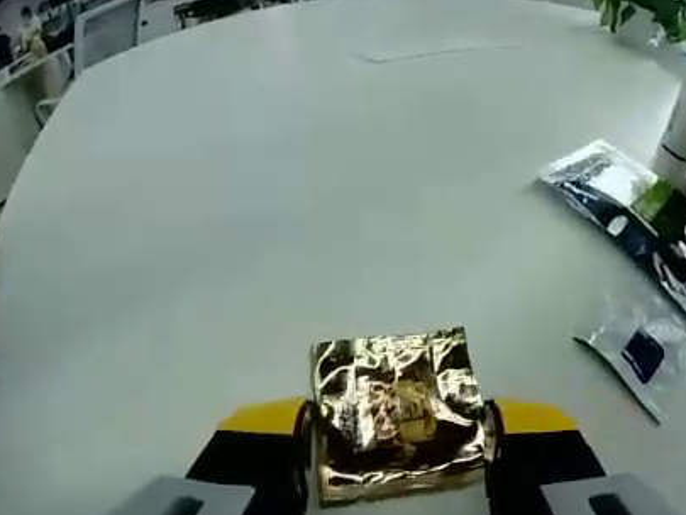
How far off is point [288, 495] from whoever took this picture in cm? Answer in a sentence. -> Looking through the camera, point [288, 495] is about 6.7 cm away.
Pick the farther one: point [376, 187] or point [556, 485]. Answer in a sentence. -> Between point [556, 485] and point [376, 187], the one that lies farther from the camera is point [376, 187].
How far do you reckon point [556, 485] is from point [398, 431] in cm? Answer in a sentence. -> Between point [556, 485] and point [398, 431], the distance is 6.4 cm.
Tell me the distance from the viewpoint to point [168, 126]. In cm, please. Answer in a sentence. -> In camera coordinates, point [168, 126] has a depth of 29.7 cm.
